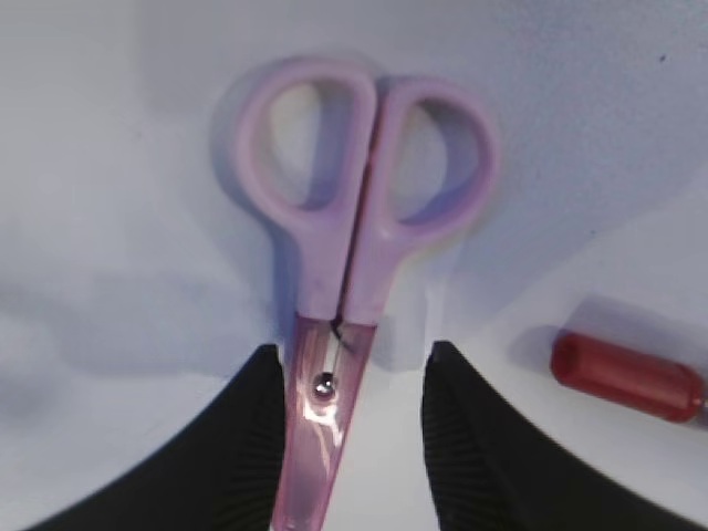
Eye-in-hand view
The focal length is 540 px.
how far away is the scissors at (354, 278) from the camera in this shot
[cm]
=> 11.8 cm
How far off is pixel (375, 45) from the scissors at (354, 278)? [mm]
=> 47 mm
